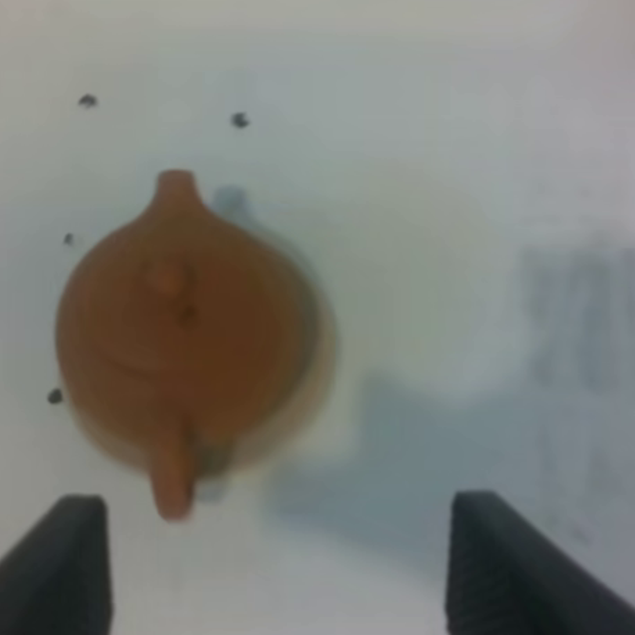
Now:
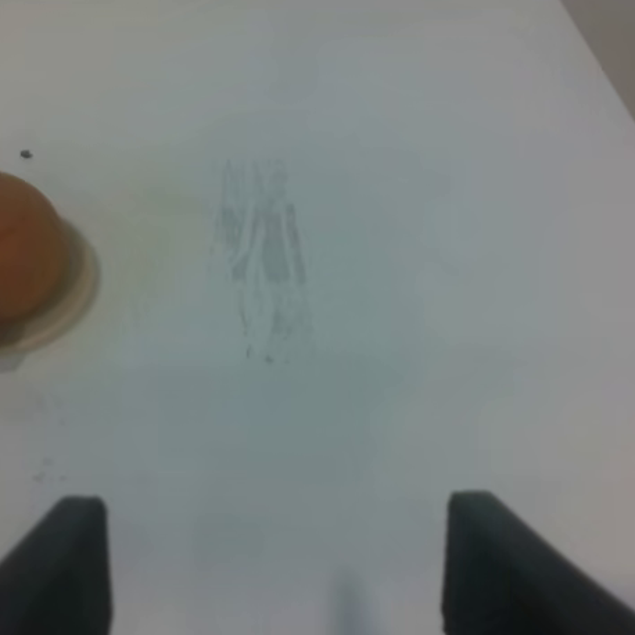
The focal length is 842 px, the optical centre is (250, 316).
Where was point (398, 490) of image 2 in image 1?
out of view
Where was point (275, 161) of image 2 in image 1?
[605, 161]
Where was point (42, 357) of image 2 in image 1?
[257, 481]
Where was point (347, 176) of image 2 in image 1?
out of view
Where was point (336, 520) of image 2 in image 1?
out of view
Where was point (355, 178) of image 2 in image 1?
out of view
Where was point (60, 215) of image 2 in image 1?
[284, 237]
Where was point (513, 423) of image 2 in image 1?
out of view
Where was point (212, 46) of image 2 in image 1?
out of view
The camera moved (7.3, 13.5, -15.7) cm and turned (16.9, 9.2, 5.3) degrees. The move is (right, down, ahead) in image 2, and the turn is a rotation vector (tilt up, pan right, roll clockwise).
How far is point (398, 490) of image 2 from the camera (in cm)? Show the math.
In image 1: out of view, so can't triangulate
Depth ≈ 40.2 cm
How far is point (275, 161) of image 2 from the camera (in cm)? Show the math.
In image 1: (605, 161)
Lens distortion: small
Corrected for the turn = (605, 161) rotated by (-16.9, -9.2, -5.3) degrees = (447, 389)
Parallax in y = 389 - 161 = 228 px
Pixels from centre = 389 - 316 = 73 px
Depth = (focal length · move down - pixels from centre · move ahead) / parallax = (842 · 13.5 - 73 · (-15.7)) / 228 = (11367 - (-1146.1)) / 228 = 12513.1 / 228 = 54.9 cm
